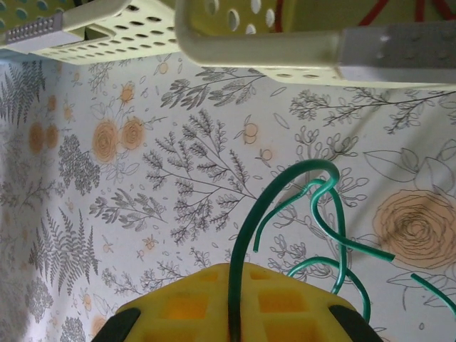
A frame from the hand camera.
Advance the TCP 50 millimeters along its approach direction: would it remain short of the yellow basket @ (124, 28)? Yes
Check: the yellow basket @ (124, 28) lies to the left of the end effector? Yes
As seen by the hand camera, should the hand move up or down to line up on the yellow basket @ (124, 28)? Up
